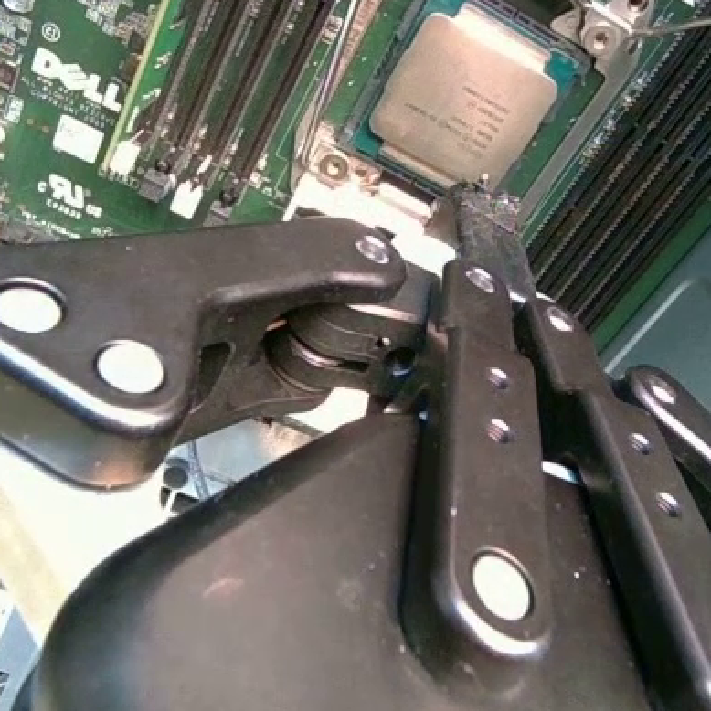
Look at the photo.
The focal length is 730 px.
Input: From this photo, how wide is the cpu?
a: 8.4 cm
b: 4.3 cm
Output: b
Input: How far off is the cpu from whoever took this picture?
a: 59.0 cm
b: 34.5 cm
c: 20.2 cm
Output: c
